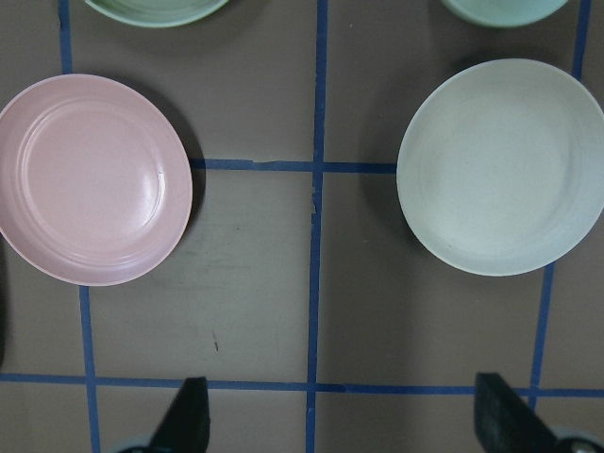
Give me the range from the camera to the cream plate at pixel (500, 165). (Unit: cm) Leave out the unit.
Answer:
42.5
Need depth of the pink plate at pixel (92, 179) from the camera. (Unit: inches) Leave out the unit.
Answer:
17.3
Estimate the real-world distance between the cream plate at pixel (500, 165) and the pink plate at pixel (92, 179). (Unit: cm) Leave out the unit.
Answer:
40.3
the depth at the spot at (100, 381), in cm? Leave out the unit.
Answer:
48.6
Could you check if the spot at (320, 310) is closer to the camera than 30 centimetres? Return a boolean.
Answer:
false
